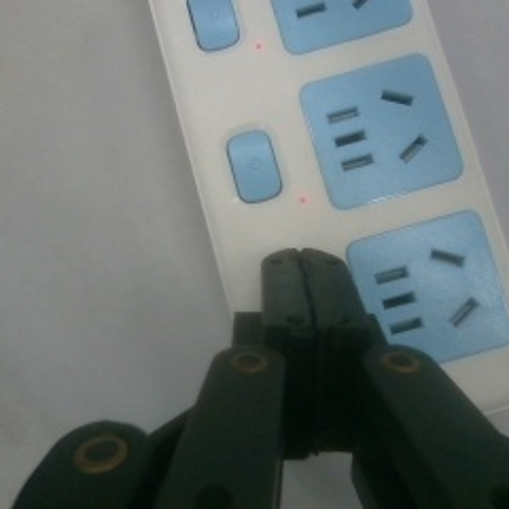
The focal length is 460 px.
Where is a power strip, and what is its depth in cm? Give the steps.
Position in the image: (382, 149)
Edges: (211, 236), (477, 162)
Size in pixels = sqrt((477 - 211)^2 + (236 - 162)^2) = 276 px
Real size ≈ 6.7 cm
Depth = focal length * real size / size in pixels = 460 * 6.7 / 276 = 11.2 cm
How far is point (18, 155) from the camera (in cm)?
14.8
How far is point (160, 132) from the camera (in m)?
0.147
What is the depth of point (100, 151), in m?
0.147
